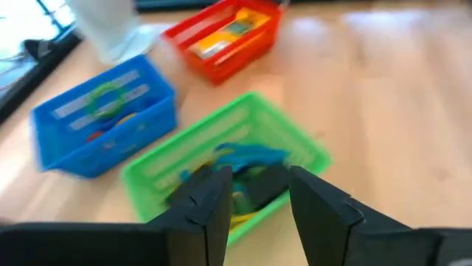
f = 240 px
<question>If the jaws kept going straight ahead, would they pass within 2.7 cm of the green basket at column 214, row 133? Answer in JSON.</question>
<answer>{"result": false}</answer>
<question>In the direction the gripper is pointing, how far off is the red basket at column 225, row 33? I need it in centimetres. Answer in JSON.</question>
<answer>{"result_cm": 33.3}</answer>
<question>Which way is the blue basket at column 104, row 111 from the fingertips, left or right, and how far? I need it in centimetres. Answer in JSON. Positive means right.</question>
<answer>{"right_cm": -20.1}</answer>
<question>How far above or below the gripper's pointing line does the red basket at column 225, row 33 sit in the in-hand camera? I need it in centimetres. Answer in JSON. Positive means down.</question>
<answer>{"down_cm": -7.9}</answer>
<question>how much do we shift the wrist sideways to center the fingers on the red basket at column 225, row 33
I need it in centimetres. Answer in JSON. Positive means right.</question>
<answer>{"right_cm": -3.3}</answer>
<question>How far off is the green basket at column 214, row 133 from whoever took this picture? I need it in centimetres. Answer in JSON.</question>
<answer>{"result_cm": 25.1}</answer>
